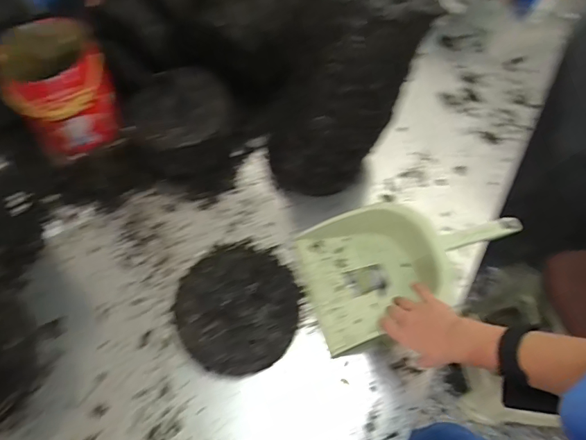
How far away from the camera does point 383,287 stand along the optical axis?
0.732 metres

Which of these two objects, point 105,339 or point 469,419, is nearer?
point 105,339

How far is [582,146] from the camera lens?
106.3 centimetres

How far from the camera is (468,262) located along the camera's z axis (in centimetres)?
76.9

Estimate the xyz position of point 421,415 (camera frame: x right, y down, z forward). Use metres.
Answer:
(0.392, 0.596, 1.271)

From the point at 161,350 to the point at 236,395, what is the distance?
14.0cm

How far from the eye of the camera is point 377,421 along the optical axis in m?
0.622

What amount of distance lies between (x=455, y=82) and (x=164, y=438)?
94.4 centimetres

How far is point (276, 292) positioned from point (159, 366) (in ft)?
0.700

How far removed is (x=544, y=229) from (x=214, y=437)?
3.738ft

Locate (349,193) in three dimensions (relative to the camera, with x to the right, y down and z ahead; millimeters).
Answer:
(120, -55, 886)

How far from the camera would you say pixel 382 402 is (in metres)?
0.635

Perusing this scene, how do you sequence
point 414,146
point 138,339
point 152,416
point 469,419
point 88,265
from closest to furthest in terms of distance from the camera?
point 152,416 < point 138,339 < point 88,265 < point 414,146 < point 469,419

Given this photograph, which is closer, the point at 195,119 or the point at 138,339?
the point at 138,339

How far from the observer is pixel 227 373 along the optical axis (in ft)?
2.099

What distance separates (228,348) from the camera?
2.105 feet

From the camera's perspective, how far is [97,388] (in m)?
0.638

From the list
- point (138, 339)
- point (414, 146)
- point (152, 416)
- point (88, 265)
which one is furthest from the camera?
point (414, 146)

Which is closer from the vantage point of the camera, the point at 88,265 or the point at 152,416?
the point at 152,416

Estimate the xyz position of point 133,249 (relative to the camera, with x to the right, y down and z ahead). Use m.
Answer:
(-0.286, 0.053, 0.751)

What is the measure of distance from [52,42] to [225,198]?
17.91 inches

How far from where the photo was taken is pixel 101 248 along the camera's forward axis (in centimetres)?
74.3

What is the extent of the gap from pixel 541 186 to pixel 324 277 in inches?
32.64
